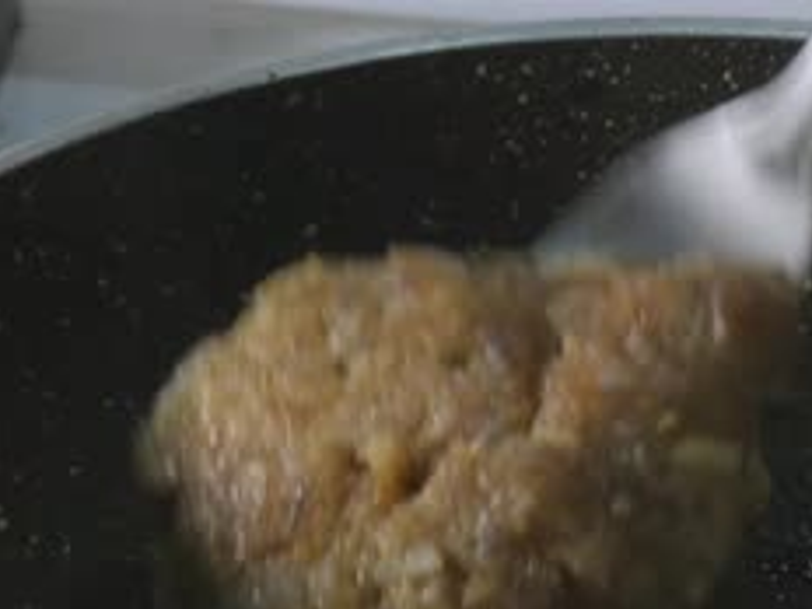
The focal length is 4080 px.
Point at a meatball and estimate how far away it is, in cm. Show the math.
Location: (467, 460)
Edges: (173, 516), (789, 376)
Size in the image = √((789 - 173)² + (516 - 376)²) = 632 px
Actual size ≈ 8.0 cm
Depth = focal length · actual size / size in the image = 4080 · 8.0 / 632 = 51.6 cm
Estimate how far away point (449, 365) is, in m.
0.52
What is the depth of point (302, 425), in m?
0.51
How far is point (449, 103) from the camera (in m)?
0.60
